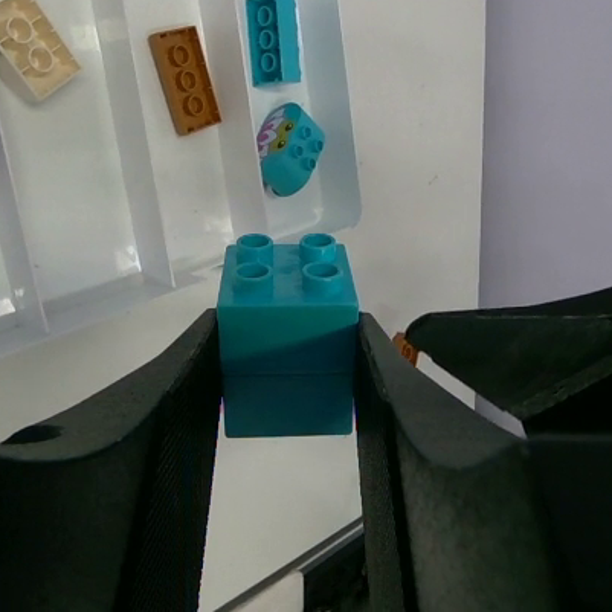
Operator: Figure out the length of the orange-brown brick at pixel (179, 54). Reply in plain English.
Robot: Lengthwise, the orange-brown brick at pixel (179, 54) comes in at around 0.064 metres.
Operator: I want to know how far the small teal brick at pixel (273, 28) is from the camera. Reply in plain English.
Robot: The distance between the camera and the small teal brick at pixel (273, 28) comes out to 0.429 metres.
Operator: What's the z-distance of the orange-brown brick at pixel (179, 54) from the camera? Reply in plain English.
Robot: In this image, the depth of the orange-brown brick at pixel (179, 54) is roughly 0.380 metres.
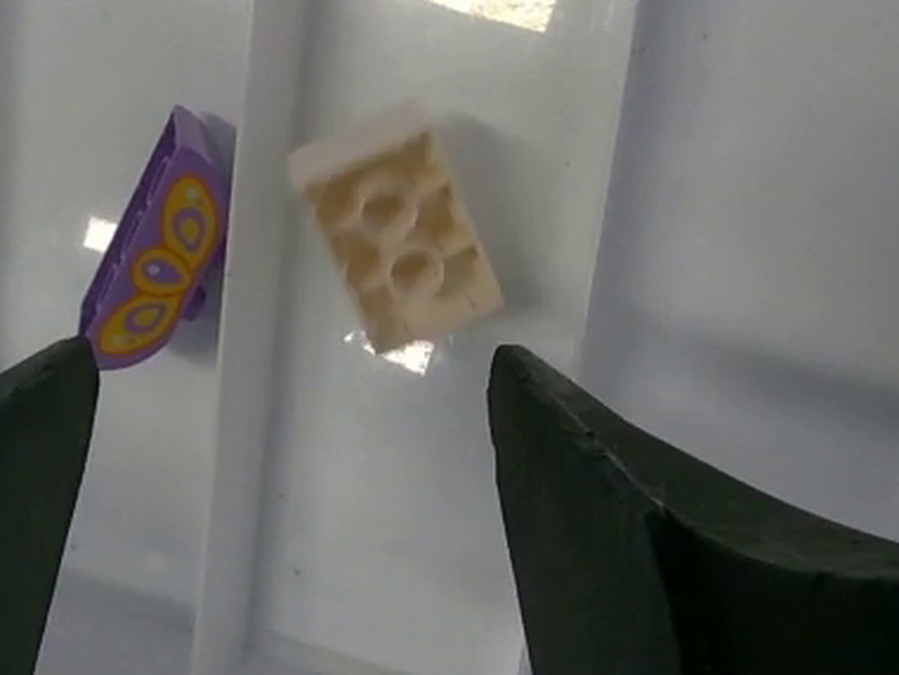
Operator: Figure out the length of the tan lego at pixel (383, 197). Reply in plain English.
Robot: Lengthwise, the tan lego at pixel (383, 197) comes in at around 0.051 metres.
Operator: I want to know how far the purple lego at pixel (163, 253) is from the camera. Reply in plain English.
Robot: The distance between the camera and the purple lego at pixel (163, 253) comes out to 0.218 metres.
Operator: What's the z-distance of the tan lego at pixel (383, 197) from the camera? Reply in plain English.
Robot: In this image, the depth of the tan lego at pixel (383, 197) is roughly 0.210 metres.
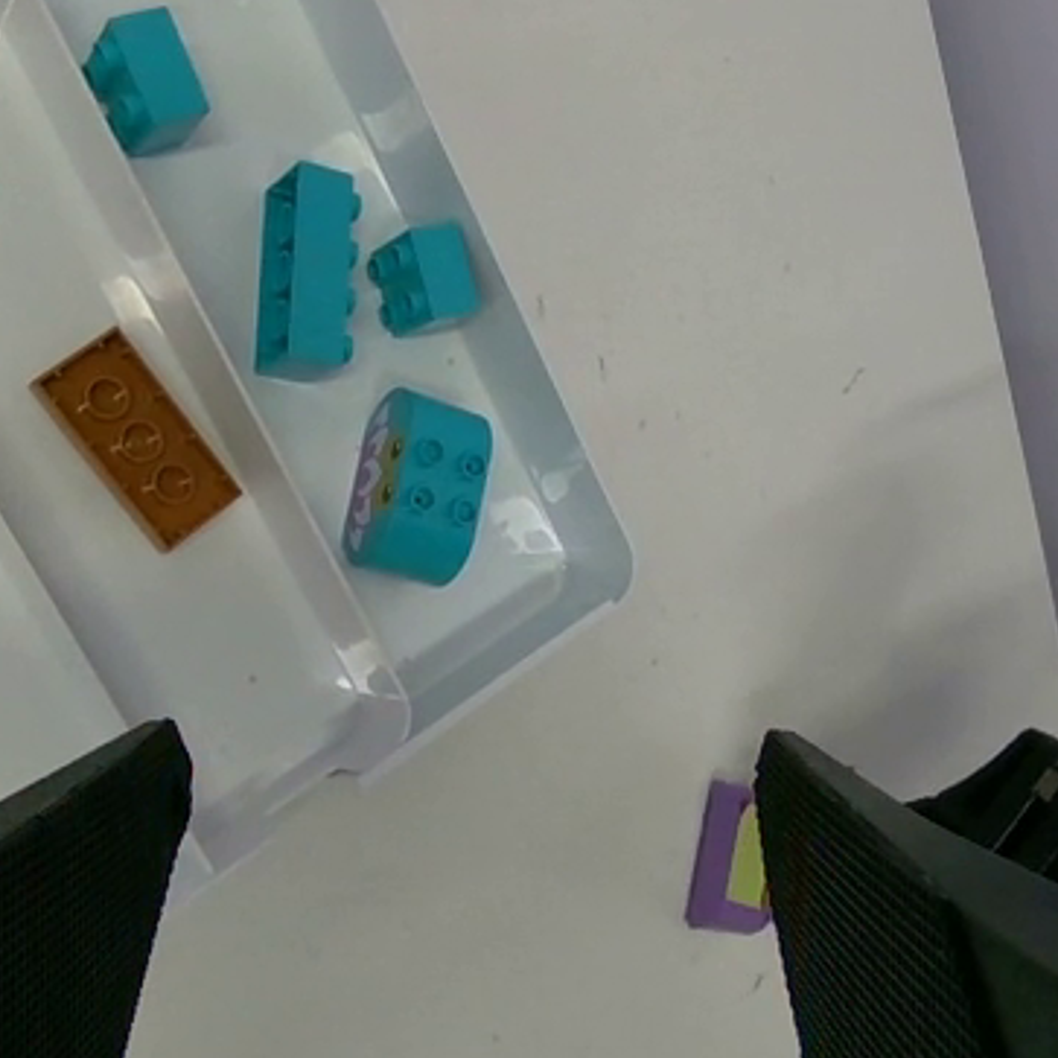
Operator: Figure out the length of the orange-brown lego. Reply in plain English.
Robot: Lengthwise, the orange-brown lego comes in at around 0.064 metres.
Operator: I want to know how far the orange-brown lego is from the camera. Reply in plain English.
Robot: The distance between the camera and the orange-brown lego comes out to 0.348 metres.
